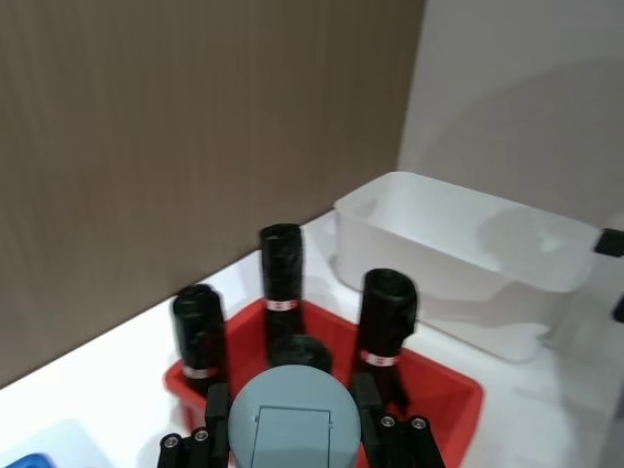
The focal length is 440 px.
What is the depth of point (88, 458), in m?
0.398
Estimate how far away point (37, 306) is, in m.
0.457
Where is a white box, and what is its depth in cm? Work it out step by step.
Position in the image: (481, 298)
Endpoints: (338, 227), (567, 298)
Size in pixels = √((567 - 338)² + (298 - 227)²) = 240 px
Physical size ≈ 26.6 cm
Distance from the camera = focal length × physical size / size in pixels = 440 × 26.6 / 240 = 48.8 cm
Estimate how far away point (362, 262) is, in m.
0.575
